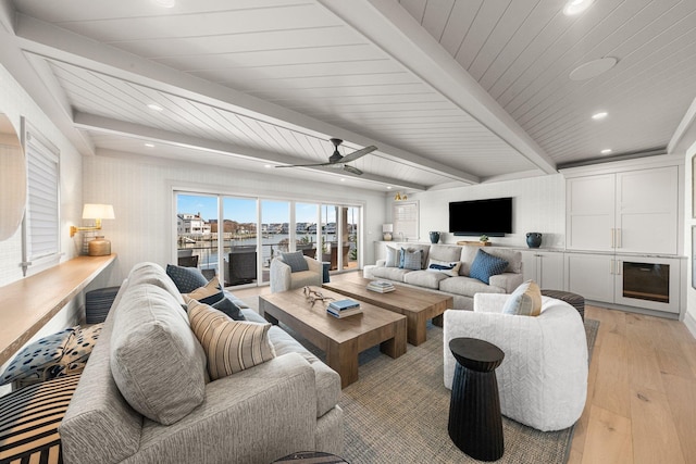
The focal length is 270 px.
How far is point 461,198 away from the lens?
20.4 feet

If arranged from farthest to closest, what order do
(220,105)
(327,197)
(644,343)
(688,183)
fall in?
(327,197), (688,183), (644,343), (220,105)

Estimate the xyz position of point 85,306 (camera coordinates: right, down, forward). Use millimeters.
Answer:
(-3361, 960, 3402)

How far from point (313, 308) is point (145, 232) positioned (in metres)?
3.22

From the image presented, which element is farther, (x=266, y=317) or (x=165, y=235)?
(x=165, y=235)

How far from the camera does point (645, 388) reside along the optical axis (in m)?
2.10

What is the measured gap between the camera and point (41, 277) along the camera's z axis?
209 cm

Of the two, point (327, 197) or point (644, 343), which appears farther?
point (327, 197)

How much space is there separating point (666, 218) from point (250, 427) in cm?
568

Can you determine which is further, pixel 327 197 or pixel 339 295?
pixel 327 197

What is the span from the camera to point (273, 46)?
163 cm

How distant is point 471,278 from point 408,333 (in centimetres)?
185

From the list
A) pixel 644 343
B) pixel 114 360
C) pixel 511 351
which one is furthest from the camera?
pixel 644 343

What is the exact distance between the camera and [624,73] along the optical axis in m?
1.97

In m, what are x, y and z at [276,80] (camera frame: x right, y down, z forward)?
(-0.55, -1.16, 2.04)

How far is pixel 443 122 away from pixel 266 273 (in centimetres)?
443

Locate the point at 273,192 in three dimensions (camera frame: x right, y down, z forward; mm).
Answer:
(-1555, -817, 5551)

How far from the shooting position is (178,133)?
3.17m

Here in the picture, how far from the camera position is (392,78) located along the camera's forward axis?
1.99 meters

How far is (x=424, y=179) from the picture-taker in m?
6.11

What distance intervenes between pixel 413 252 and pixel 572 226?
2.72m

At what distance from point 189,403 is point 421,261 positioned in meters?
4.38

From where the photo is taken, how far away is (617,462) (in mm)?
1451
